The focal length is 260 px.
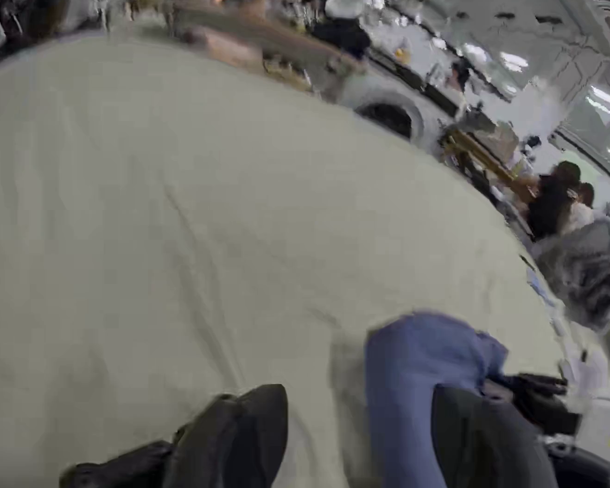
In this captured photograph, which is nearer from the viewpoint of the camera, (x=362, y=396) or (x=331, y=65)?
(x=362, y=396)

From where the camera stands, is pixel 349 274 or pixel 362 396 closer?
pixel 362 396

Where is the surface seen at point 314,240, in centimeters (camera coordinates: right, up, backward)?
(0.9, 0.4, -27.5)

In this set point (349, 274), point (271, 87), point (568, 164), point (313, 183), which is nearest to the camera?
point (349, 274)

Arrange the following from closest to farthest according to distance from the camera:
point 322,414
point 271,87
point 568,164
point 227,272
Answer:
point 322,414 → point 227,272 → point 271,87 → point 568,164

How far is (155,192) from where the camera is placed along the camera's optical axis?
8.83 inches

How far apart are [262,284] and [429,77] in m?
1.369

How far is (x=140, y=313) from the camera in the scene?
150 mm

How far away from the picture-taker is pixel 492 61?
16.970 ft

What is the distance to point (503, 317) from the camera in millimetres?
362

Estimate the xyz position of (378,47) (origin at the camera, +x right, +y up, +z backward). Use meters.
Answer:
(0.284, 0.913, -0.971)

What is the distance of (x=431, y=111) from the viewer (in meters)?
1.133

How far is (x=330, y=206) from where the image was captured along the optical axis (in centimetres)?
33.5

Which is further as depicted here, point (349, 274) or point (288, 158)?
point (288, 158)

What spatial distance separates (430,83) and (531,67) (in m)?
7.366

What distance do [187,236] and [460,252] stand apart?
458 millimetres

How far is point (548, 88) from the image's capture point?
3634 millimetres

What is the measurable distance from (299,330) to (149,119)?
1.079 feet

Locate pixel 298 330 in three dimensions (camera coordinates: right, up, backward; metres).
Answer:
(-0.006, -0.065, -0.193)

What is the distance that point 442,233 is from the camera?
0.456m

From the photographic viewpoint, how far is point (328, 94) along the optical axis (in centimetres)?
116.7

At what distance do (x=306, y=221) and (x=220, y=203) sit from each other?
9.4cm

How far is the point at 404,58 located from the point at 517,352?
4.662 ft
